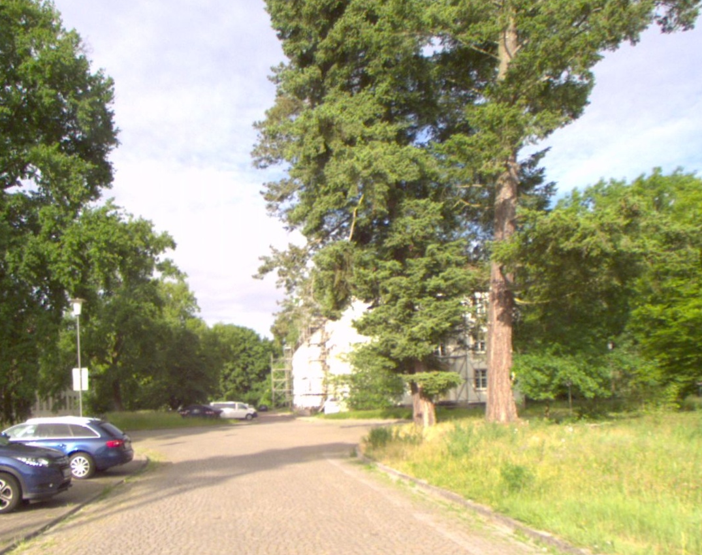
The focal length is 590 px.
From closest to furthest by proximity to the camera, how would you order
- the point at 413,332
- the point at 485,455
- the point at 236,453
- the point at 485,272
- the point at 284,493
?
the point at 284,493 → the point at 485,455 → the point at 236,453 → the point at 413,332 → the point at 485,272

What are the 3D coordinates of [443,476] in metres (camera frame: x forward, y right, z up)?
(11.45, 1.76, -3.87)

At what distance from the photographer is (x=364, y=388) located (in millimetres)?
50877

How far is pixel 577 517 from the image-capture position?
692 cm

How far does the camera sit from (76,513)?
891 centimetres

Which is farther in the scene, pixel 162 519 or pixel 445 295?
pixel 445 295

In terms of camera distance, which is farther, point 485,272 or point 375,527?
point 485,272

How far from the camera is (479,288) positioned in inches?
1029

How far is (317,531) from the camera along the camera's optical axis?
7.35 meters

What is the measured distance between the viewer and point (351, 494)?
10497mm

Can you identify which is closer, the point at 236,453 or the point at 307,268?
the point at 236,453

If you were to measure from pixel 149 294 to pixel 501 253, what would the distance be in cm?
5020

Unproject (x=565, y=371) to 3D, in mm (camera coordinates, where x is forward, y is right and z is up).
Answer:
(20380, 6831, -3180)

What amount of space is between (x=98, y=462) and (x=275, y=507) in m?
6.01

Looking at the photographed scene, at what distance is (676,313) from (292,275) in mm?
17685

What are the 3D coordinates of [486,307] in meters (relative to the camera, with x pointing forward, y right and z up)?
(27.26, 5.67, -1.46)

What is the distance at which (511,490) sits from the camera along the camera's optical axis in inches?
316

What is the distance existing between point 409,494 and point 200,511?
4.10m

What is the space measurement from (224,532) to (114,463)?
22.6 feet

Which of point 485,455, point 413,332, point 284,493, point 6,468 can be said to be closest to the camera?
point 6,468

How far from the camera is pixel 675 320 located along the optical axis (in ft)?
114

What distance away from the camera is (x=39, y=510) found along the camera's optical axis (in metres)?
8.39

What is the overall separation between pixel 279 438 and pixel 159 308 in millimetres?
39879
